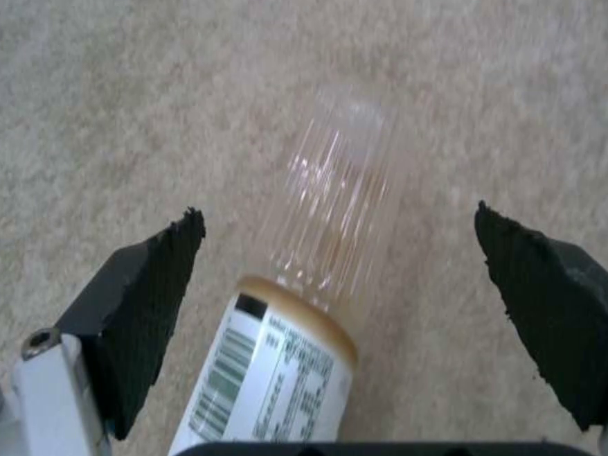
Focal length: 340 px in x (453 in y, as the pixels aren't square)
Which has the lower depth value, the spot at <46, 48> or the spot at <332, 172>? spot at <332, 172>
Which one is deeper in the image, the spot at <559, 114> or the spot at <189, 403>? spot at <559, 114>
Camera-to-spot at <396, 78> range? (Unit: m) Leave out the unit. 0.199
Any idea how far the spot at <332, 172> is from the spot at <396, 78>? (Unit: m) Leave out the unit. 0.062
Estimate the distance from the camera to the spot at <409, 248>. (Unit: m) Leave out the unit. 0.162
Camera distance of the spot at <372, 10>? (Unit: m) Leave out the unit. 0.223
